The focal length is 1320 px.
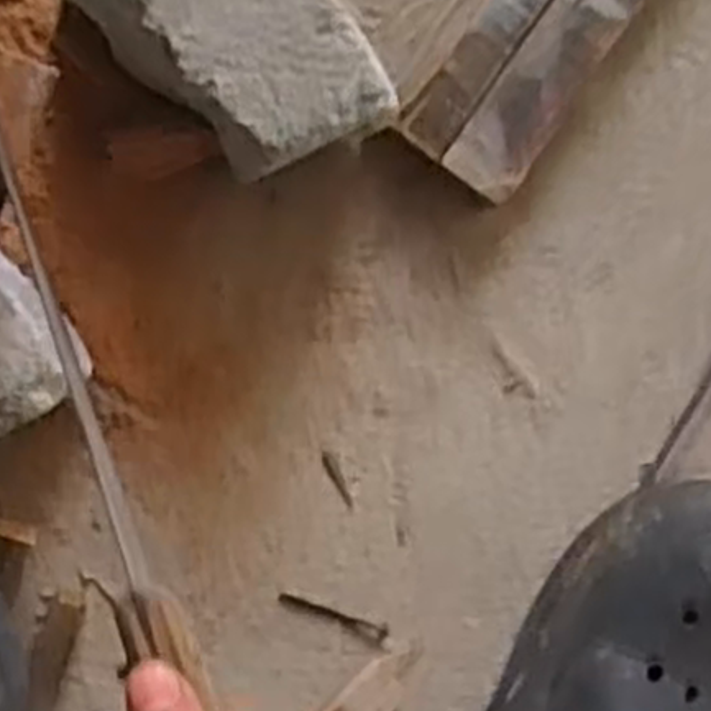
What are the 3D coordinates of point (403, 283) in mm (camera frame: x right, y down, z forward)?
(19, -29, 559)

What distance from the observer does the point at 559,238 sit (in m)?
0.57

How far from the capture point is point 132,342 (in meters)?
0.54

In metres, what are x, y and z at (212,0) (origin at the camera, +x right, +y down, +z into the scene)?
(-0.051, -0.124, 0.472)

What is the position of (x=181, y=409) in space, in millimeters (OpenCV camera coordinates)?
(-73, 23, 546)

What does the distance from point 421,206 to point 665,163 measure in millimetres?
105

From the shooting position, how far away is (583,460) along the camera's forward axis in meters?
0.58

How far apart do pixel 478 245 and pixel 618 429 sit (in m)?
0.10

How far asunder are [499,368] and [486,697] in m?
0.14

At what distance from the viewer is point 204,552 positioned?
550mm

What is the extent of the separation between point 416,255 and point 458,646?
0.17m

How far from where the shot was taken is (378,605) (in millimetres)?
569

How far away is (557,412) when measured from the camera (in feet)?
1.90

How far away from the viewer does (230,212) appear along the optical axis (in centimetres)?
54.7

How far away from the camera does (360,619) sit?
0.57 m

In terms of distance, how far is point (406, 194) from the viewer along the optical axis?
55.9 cm

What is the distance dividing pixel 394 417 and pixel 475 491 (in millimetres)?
48

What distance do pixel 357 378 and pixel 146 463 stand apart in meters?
0.10
